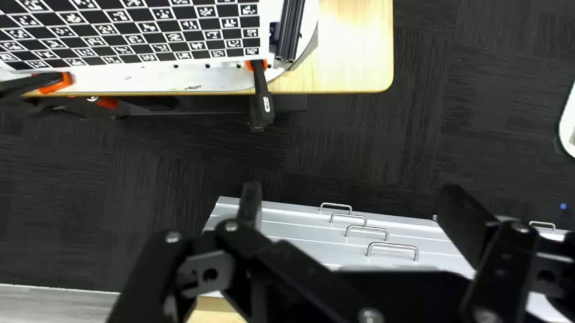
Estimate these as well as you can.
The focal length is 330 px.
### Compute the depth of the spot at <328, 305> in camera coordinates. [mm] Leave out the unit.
72

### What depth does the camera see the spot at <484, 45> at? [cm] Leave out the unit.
138.0

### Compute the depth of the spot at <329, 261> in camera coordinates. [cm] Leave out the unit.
61.7

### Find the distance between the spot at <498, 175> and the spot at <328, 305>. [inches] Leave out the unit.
62.8

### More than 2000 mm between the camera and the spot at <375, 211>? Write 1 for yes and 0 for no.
0

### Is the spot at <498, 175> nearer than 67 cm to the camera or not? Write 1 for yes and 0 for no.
0

